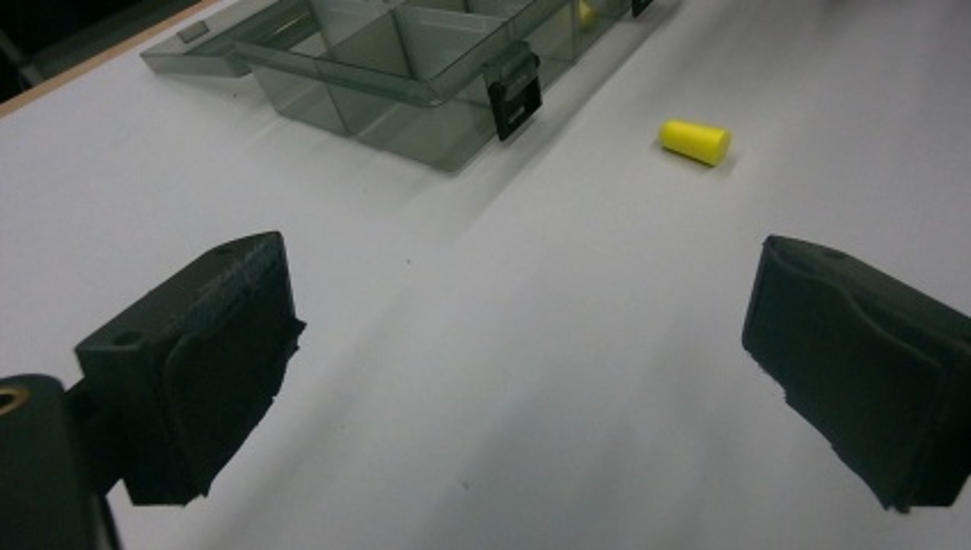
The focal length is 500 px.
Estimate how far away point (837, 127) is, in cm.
18.4
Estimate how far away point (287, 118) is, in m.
0.259
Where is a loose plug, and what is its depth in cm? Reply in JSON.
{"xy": [695, 140], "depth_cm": 17.8}
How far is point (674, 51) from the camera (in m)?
0.236
